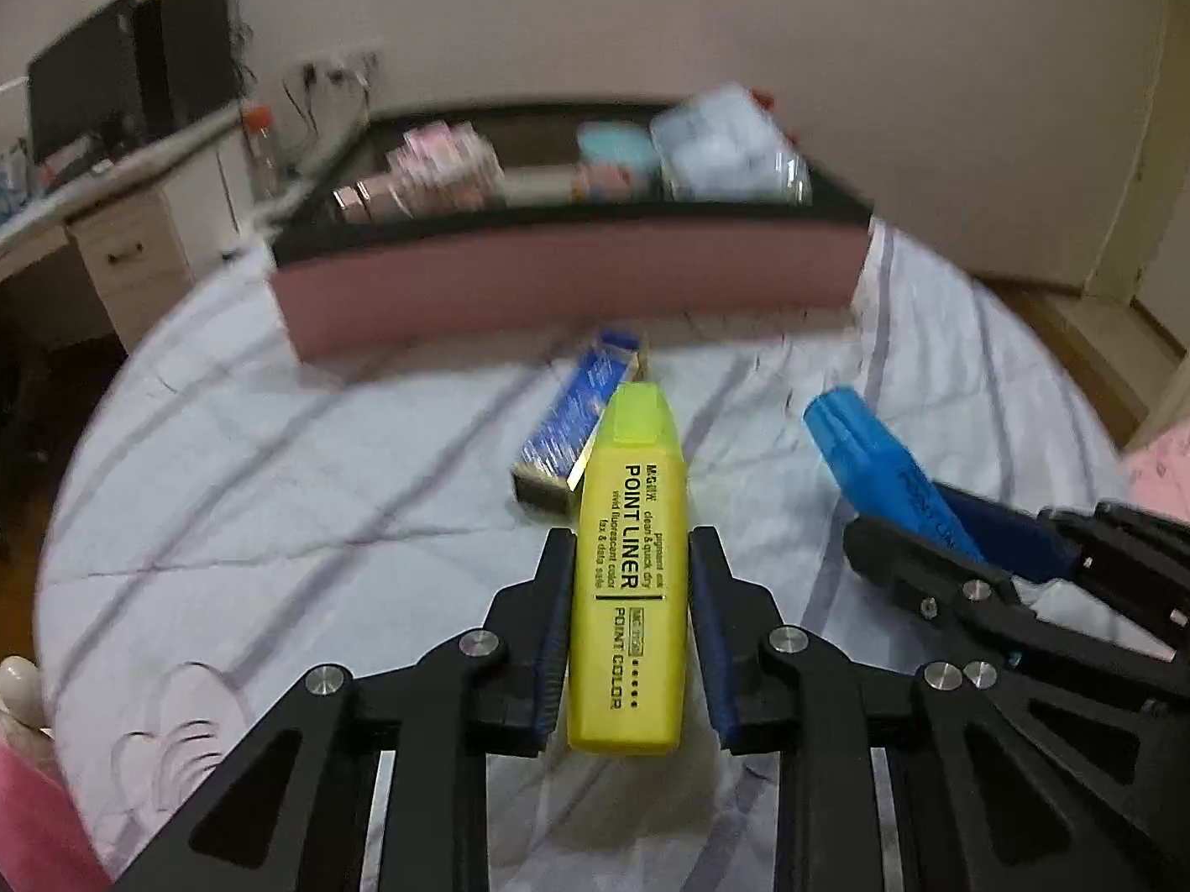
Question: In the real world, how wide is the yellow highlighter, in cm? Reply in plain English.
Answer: Approximately 2.5 centimetres.

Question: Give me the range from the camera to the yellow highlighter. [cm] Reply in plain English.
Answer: Depth: 10.8 centimetres.

